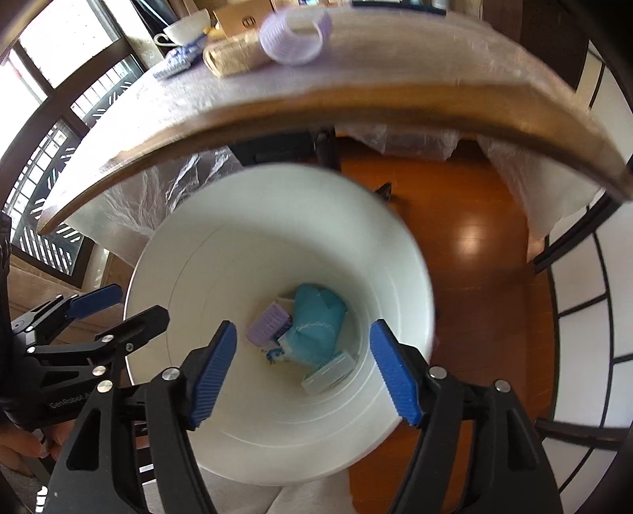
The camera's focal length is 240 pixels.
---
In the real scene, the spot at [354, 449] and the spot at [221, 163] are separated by 66 centimetres, point to point.
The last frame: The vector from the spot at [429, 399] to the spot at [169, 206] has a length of 73 centimetres.
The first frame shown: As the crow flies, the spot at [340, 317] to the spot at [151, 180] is 55 centimetres.
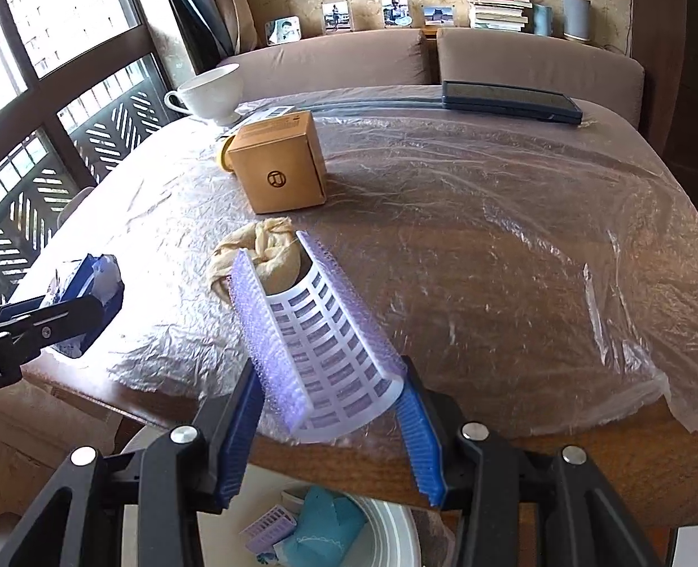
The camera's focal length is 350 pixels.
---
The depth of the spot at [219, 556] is 31 centimetres.
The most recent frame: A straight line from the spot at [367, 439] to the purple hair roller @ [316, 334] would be 6 centimetres long.
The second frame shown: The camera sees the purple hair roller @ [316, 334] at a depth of 12 centimetres.
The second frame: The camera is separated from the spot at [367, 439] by 14 centimetres.
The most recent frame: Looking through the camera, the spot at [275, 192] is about 24 centimetres away.
